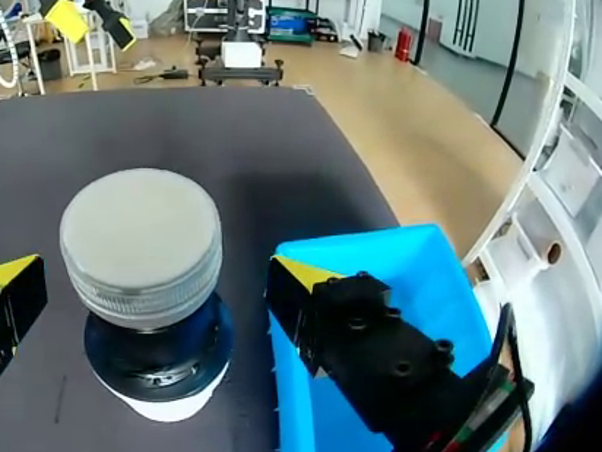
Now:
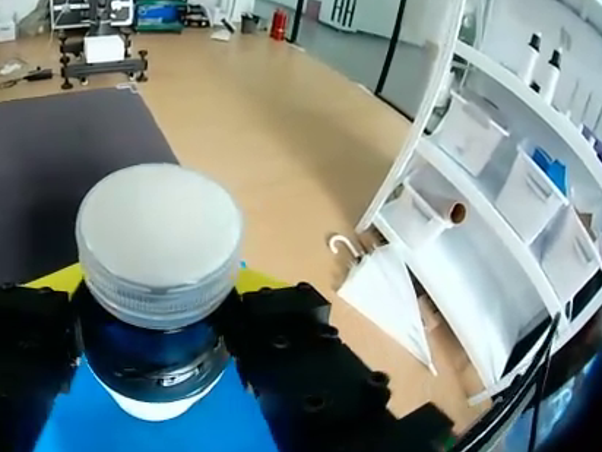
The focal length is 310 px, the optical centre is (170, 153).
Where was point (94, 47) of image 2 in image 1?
[232, 52]
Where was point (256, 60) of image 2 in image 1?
[381, 80]
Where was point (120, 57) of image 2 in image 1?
[257, 65]
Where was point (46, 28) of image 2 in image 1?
[178, 30]
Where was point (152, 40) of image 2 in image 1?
[284, 50]
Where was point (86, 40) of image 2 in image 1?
[224, 44]
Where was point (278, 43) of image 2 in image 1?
[402, 63]
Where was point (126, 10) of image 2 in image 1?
[259, 19]
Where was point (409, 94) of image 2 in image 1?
[522, 129]
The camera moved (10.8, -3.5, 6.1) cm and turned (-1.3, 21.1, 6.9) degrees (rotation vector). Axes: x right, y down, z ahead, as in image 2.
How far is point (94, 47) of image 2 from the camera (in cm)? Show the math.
In image 1: (232, 52)
Lens distortion: too large to triangulate
Depth by eye ≈ 224.3 cm
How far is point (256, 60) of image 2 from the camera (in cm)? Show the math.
In image 1: (381, 80)
Lens distortion: too large to triangulate
Depth by eye ≈ 308.5 cm
